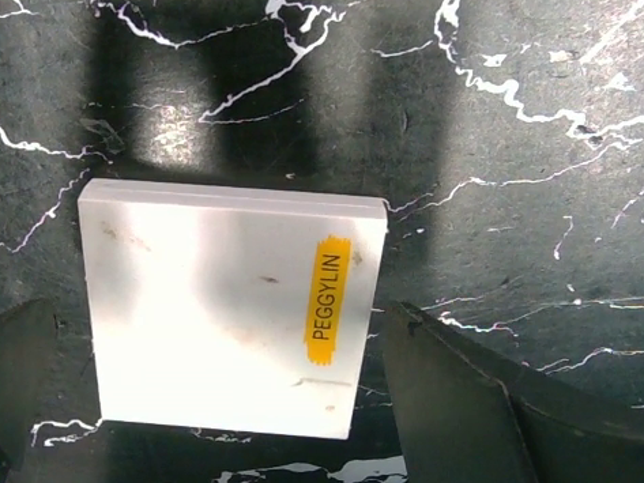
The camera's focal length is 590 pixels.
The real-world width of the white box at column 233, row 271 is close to 0.074 m.
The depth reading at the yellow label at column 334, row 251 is 0.146 m.
